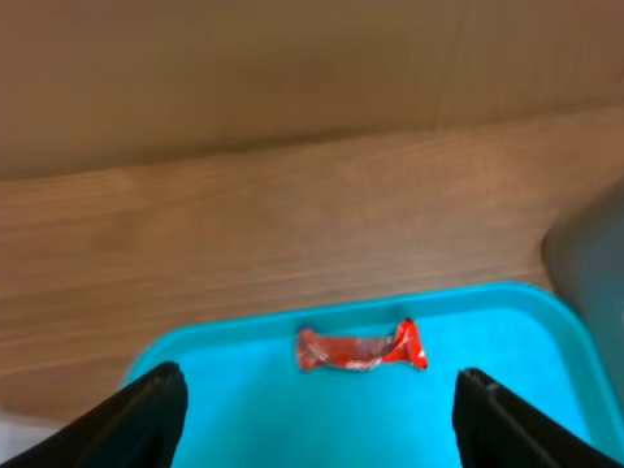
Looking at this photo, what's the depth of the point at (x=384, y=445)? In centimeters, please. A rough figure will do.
27
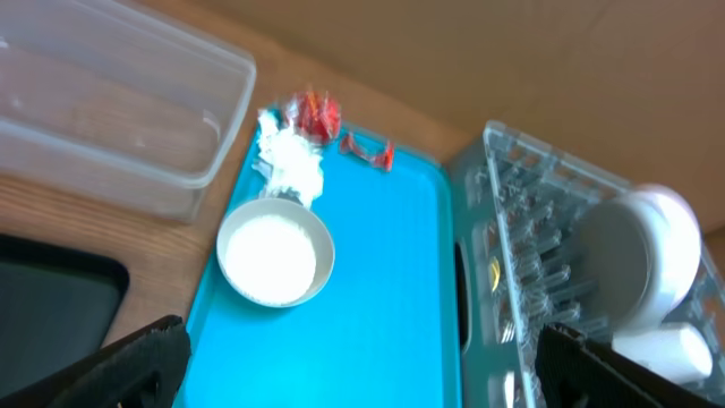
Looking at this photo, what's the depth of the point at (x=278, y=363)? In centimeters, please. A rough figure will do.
36
